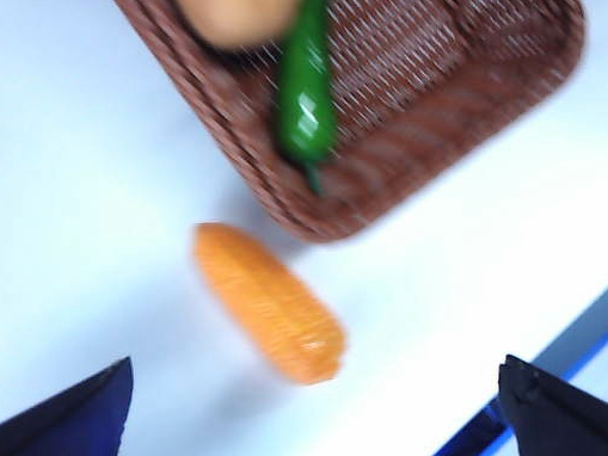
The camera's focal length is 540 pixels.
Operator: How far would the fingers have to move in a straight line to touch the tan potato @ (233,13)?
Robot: It's 22.7 centimetres.
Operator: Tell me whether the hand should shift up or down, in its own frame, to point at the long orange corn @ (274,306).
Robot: It's down in the gripper's frame.
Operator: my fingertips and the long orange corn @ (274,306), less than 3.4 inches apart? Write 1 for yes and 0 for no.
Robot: 0
